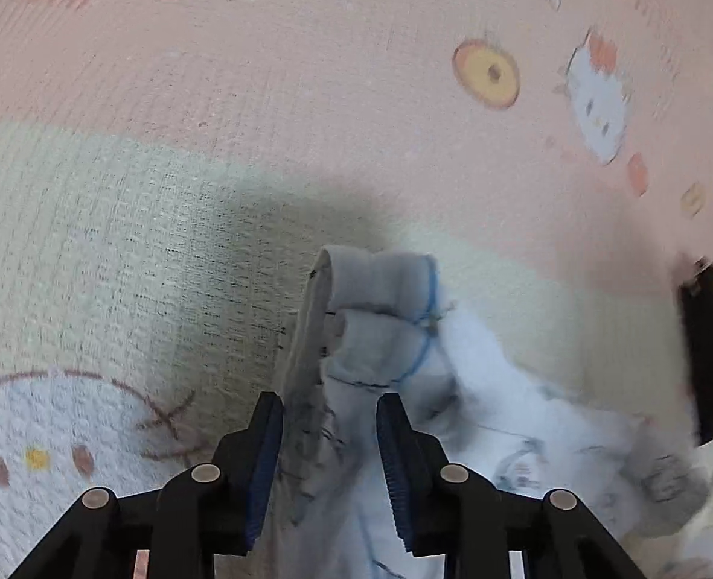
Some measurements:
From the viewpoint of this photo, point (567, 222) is 25.5 centimetres away.
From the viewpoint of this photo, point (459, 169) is 21.3 centimetres away.
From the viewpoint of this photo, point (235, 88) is 16.9 centimetres away.
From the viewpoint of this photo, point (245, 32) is 18.2 centimetres away.
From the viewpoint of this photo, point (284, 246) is 15.2 centimetres away.
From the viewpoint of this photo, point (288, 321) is 14.2 centimetres away.
